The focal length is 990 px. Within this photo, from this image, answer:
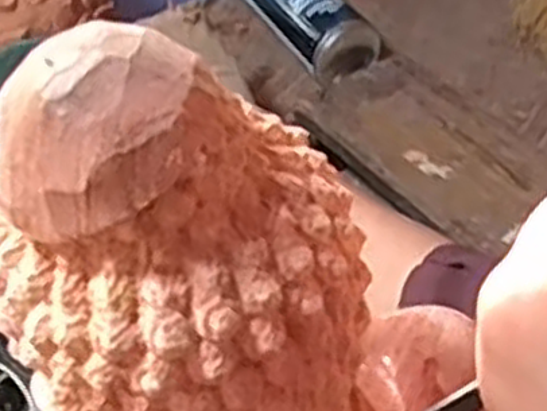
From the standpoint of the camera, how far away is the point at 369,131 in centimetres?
69.0

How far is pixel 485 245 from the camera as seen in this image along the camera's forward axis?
2.044 ft

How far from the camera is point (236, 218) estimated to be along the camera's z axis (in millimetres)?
161

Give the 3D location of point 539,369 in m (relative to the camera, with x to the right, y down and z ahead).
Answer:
(0.048, 0.030, 0.176)

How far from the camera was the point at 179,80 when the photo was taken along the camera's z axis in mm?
153

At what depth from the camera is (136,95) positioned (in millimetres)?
149

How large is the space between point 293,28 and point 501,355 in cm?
67.0

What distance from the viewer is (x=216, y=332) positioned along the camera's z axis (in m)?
0.155

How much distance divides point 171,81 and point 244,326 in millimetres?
40

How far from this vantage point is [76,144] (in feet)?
0.484

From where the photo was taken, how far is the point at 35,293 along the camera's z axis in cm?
16.2

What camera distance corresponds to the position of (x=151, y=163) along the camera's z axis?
14.9cm

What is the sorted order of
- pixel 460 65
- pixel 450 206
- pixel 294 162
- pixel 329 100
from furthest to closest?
pixel 460 65 → pixel 329 100 → pixel 450 206 → pixel 294 162

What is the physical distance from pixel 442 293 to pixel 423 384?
0.819 ft

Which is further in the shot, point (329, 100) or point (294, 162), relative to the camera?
point (329, 100)

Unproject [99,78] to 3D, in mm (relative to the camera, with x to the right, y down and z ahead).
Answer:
(-26, -19, 149)

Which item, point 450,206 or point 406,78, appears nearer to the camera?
point 450,206

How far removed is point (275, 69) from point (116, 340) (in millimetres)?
697

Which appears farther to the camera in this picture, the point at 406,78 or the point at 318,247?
the point at 406,78

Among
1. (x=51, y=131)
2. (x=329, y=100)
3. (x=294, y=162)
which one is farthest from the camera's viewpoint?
(x=329, y=100)

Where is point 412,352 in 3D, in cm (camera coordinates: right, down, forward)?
(3.2, 3.4, 22.8)

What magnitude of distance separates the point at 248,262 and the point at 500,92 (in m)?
0.698
